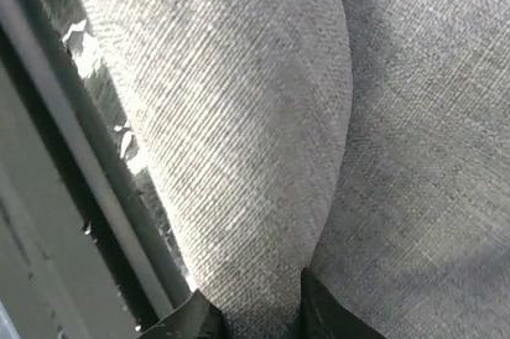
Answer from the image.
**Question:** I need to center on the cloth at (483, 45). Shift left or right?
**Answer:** right

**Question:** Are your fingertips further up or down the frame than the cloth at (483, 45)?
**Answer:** down

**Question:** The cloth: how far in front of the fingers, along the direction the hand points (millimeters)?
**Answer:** 13 mm

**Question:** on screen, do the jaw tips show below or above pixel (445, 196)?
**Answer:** below

